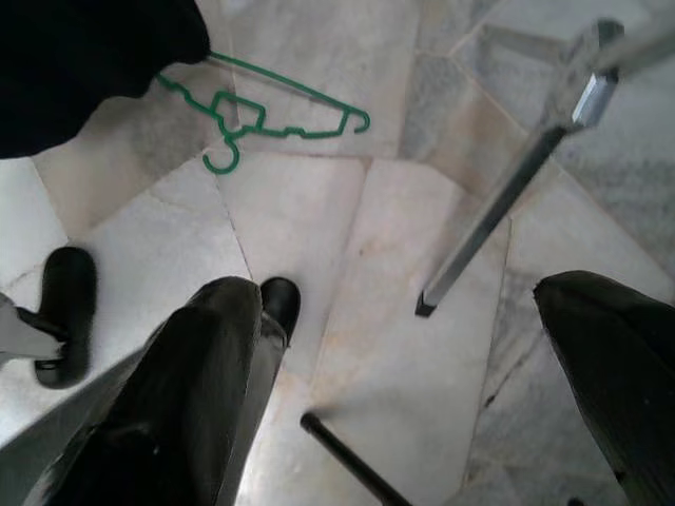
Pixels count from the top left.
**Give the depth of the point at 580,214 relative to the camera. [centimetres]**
The point at 580,214 sits about 67 cm away.

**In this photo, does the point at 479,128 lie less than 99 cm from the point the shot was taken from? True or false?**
true

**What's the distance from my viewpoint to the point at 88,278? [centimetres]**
I'd say 60 cm.

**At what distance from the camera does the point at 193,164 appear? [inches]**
25 in or so.

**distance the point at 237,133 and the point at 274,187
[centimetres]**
Just about 10 cm.

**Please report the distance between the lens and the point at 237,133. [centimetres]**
63 cm, roughly.

